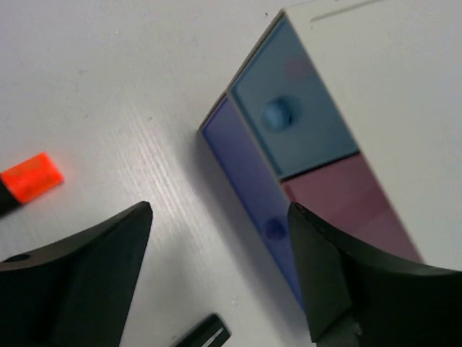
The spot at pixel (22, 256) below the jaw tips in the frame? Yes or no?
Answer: yes
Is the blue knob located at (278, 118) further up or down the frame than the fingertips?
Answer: up
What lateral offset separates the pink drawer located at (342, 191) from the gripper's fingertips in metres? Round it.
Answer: right: 0.07m
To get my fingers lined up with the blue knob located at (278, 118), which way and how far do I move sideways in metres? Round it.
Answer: right: 0.03m
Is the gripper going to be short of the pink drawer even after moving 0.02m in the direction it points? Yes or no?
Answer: no
